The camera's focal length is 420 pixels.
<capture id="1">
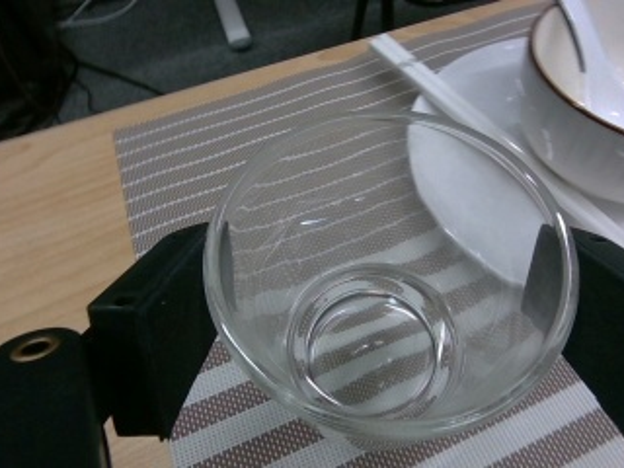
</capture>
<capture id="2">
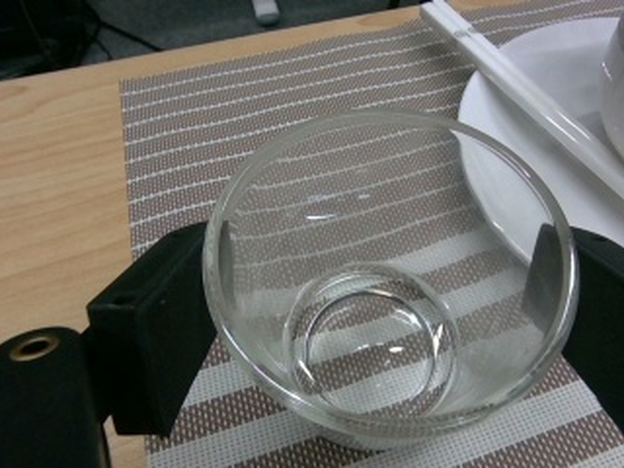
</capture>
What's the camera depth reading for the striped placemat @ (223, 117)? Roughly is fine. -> About 22 cm
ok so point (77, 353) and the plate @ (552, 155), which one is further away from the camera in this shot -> The plate @ (552, 155)
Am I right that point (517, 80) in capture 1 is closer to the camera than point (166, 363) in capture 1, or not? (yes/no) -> No
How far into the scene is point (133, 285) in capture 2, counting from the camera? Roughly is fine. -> About 8 cm
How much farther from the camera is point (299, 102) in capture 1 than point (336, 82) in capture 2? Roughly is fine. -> 4 cm
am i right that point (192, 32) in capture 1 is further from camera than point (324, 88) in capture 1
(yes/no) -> Yes
